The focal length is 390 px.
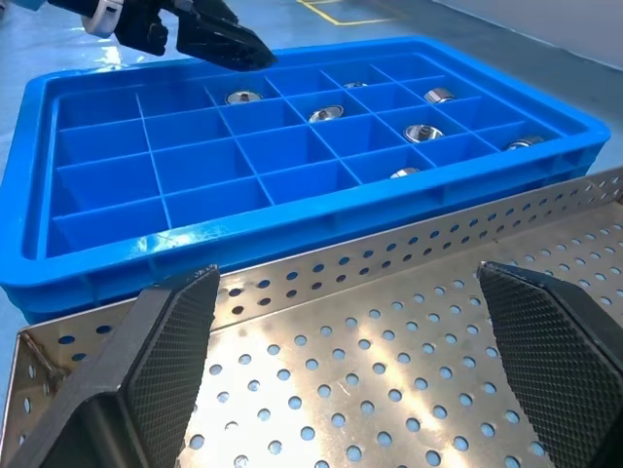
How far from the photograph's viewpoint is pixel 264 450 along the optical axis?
17.0 centimetres

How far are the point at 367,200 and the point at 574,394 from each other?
0.148 meters

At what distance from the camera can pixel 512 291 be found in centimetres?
8.7

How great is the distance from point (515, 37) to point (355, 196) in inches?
26.77

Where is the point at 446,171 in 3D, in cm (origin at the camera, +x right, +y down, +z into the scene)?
(8.4, -3.6, 23.1)

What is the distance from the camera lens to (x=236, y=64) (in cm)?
28.2

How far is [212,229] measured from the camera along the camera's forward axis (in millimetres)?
183

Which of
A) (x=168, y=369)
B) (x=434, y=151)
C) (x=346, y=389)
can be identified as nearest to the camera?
(x=168, y=369)

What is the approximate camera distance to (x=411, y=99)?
356mm

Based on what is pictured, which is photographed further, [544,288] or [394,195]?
[394,195]

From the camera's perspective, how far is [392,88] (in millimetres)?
368

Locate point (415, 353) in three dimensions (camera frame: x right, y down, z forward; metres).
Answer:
(0.059, 0.066, 0.210)

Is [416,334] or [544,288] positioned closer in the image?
[544,288]

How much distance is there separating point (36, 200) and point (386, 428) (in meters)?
0.206

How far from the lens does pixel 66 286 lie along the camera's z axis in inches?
6.58

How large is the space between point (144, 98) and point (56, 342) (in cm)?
21.7

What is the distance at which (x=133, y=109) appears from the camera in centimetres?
31.8

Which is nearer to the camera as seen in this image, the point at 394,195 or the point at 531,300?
the point at 531,300

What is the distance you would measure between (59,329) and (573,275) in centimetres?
30.2

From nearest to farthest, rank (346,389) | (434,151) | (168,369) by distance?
(168,369)
(346,389)
(434,151)

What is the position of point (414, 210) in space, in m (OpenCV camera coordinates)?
(0.064, -0.013, 0.232)

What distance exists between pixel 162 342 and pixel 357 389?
15.0 centimetres

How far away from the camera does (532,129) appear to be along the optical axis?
316mm
